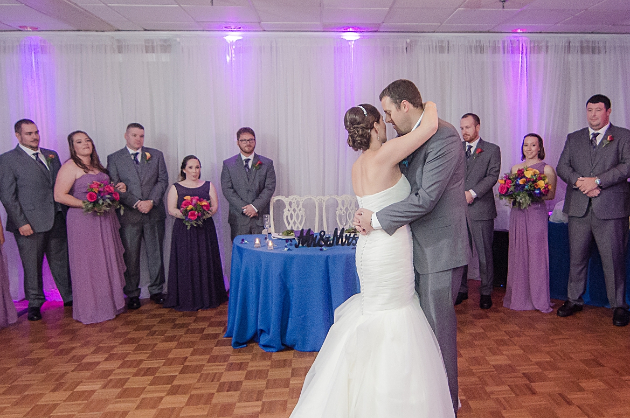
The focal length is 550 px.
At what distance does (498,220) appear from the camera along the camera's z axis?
6.88 m

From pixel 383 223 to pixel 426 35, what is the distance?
189 inches

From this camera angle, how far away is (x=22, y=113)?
7.14 m

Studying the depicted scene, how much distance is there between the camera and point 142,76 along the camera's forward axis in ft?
23.3

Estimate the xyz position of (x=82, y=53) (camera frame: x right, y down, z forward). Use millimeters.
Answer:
(-2787, -1904, 7078)

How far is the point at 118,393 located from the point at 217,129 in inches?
152

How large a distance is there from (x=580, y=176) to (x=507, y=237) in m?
1.15

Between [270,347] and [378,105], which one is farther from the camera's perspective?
[378,105]

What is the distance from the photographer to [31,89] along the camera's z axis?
712cm

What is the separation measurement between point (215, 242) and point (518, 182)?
3.17 m

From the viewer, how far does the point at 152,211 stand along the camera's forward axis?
6.29m

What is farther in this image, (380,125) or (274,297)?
(274,297)

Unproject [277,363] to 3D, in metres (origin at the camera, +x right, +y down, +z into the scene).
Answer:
(-0.27, 1.19, 4.39)

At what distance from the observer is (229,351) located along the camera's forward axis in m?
4.72

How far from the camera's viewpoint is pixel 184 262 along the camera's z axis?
19.4ft

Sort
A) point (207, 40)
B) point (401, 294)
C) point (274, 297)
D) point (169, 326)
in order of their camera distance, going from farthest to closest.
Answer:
1. point (207, 40)
2. point (169, 326)
3. point (274, 297)
4. point (401, 294)

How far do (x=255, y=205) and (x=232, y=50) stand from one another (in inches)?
85.9

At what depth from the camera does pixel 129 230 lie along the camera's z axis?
245 inches

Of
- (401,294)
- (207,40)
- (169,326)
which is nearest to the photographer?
(401,294)

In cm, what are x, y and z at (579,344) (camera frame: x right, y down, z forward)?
(218, 112, 437)

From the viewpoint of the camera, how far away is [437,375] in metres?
2.80

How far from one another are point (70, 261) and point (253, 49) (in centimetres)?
325

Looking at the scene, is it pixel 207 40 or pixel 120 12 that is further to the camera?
pixel 207 40
